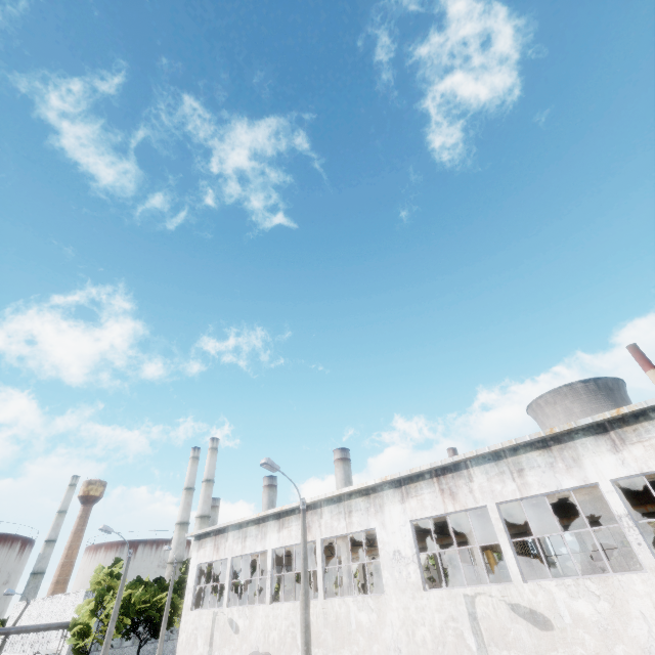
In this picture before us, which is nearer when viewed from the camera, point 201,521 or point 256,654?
point 256,654

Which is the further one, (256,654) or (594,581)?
(256,654)

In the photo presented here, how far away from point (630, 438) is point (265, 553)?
23450 millimetres

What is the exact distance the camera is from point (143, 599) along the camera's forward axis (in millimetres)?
32344

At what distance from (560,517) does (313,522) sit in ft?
67.7

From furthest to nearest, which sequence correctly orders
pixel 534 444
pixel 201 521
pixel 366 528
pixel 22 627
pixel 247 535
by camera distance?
pixel 201 521
pixel 22 627
pixel 247 535
pixel 366 528
pixel 534 444

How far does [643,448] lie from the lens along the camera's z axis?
37.6 feet

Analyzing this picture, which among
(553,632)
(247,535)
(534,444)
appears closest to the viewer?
(553,632)

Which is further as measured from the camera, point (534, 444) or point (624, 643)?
point (534, 444)

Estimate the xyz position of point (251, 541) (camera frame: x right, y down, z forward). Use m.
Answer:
(-5.03, 14.15, 21.61)

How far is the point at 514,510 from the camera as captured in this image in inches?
1070

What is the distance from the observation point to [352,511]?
17766 mm

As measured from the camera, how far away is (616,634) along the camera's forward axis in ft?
33.0

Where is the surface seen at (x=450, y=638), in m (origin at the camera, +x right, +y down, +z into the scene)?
(4.76, 11.99, 12.64)

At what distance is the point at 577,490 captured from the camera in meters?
14.3

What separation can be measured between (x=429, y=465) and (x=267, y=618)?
12944 mm

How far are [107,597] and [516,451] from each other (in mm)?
39889

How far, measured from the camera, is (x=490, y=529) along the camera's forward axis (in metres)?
28.5

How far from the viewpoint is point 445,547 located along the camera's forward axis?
1186 inches

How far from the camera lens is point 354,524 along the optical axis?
56.9 ft

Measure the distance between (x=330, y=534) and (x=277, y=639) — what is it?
19.2 feet

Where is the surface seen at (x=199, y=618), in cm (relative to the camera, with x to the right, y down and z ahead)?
(-849, 1925, 2166)

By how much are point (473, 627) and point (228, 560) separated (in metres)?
16.3
